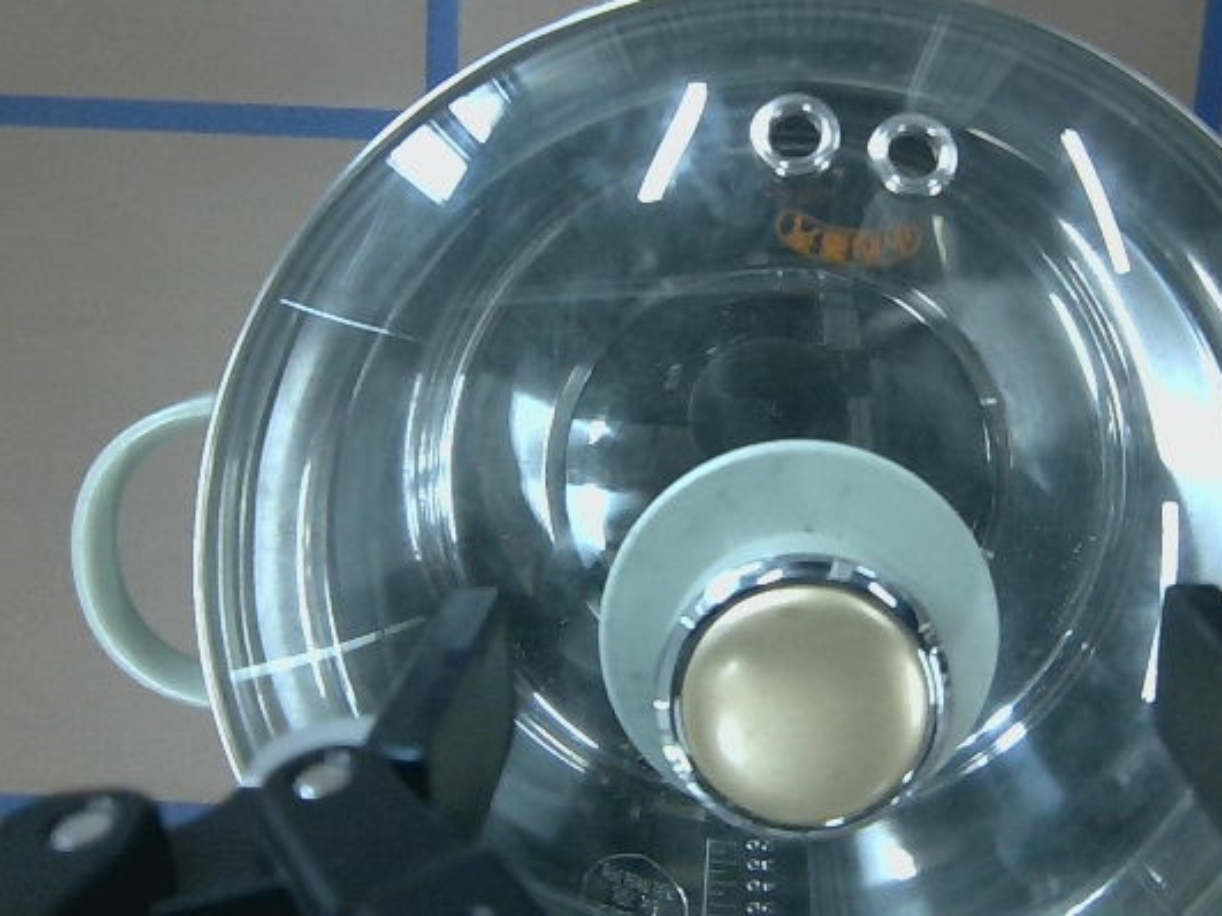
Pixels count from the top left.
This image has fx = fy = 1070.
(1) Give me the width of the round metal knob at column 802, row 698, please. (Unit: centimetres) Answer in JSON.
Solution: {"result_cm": 3.0}
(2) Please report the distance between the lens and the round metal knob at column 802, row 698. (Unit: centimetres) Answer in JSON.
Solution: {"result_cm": 13.0}
